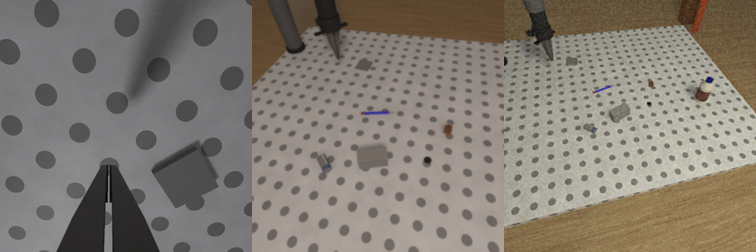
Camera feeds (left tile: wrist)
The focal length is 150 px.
the tile alignment move from the gripper axis ... right 89 mm / down 37 mm
approach-axis distance from fingertips to the tile ... 43 mm
